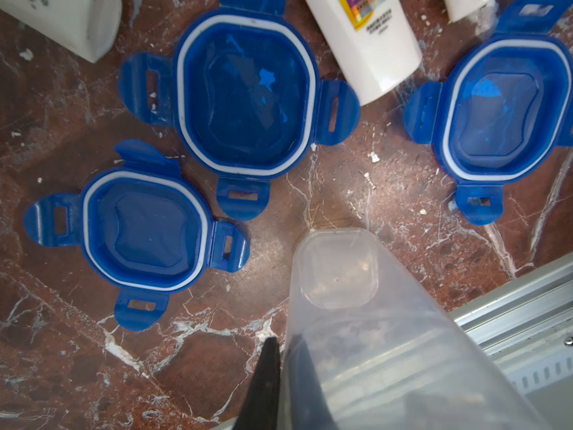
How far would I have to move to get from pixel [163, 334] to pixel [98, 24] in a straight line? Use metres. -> 0.191 m
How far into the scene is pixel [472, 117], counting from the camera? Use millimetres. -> 150 mm
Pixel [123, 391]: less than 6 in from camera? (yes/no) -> no
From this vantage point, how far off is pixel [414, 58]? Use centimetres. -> 12.0 cm
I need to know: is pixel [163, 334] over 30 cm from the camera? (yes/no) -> no
